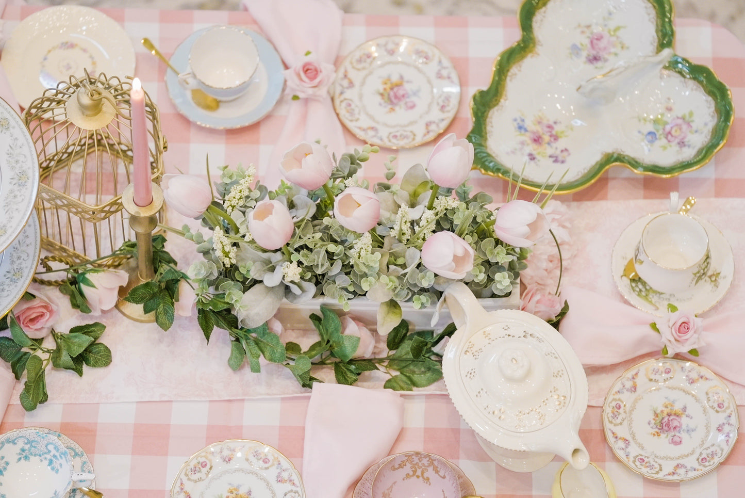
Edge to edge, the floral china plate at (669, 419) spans 0.5 feet.
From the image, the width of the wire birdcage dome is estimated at 0.5 feet.
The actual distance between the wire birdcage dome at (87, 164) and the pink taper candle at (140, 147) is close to 1.1 feet.
